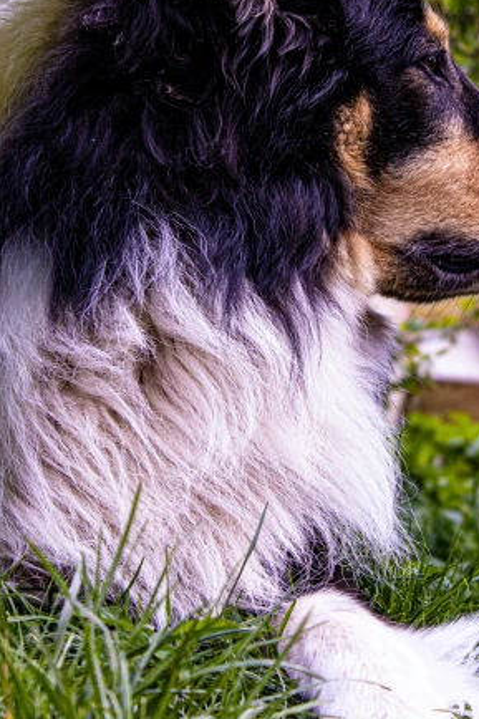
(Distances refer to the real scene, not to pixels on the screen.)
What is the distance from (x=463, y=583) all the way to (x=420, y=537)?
0.53m

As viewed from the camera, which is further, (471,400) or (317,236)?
(471,400)

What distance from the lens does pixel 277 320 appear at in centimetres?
222

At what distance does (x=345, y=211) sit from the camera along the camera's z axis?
231 cm

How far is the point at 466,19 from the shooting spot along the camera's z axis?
3.65 meters

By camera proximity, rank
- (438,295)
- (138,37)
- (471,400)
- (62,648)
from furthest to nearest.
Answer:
(471,400) → (438,295) → (138,37) → (62,648)

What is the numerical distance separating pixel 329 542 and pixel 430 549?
1.06m

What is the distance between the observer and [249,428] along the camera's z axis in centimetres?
220

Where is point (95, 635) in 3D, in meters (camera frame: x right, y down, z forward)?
(-0.19, 0.37, 1.66)

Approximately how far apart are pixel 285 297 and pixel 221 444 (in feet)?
0.98

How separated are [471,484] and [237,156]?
6.95 ft

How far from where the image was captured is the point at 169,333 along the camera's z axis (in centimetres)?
215

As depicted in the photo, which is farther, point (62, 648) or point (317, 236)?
point (317, 236)

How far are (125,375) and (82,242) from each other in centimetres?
25

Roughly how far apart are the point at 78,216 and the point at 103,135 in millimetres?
152

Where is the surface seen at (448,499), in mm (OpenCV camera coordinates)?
(645, 430, 3745)

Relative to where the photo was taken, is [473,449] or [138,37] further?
[473,449]

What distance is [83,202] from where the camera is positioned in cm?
208

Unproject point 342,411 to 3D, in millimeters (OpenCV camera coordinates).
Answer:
(201, 101, 2367)

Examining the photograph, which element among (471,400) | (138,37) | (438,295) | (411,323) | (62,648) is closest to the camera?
(62,648)

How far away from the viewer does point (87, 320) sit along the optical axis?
6.84ft

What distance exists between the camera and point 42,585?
2.08 meters

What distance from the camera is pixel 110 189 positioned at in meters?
2.09
